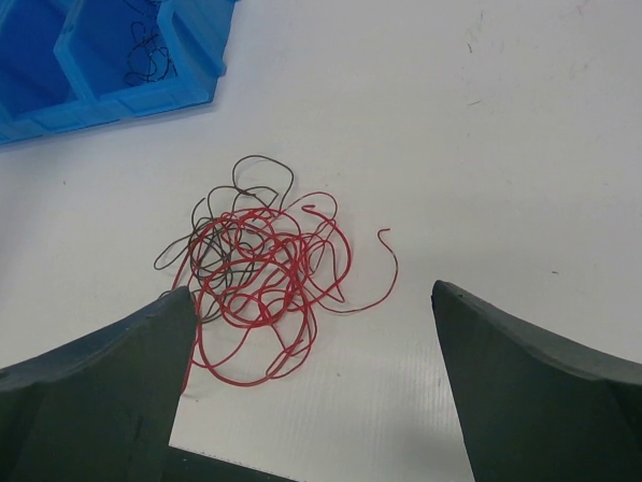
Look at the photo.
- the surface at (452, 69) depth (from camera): 41.7cm
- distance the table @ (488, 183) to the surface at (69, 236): 48.6cm
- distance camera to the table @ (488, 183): 35.9cm
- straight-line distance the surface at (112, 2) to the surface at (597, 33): 56.2cm
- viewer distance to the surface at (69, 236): 51.7cm
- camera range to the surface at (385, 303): 35.0cm
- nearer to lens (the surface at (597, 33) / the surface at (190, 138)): The surface at (597, 33)
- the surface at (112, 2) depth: 54.2cm
